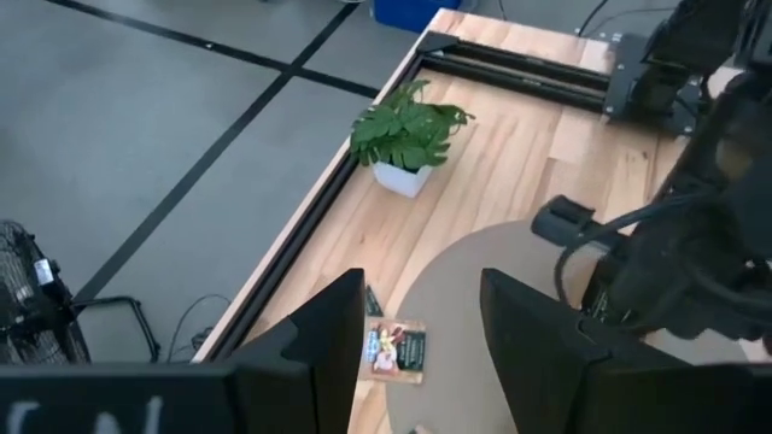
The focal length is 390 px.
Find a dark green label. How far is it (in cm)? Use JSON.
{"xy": [411, 349], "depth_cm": 42.6}
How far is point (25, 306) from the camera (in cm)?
95.1
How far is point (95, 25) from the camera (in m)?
2.365
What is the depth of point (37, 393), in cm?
3.4
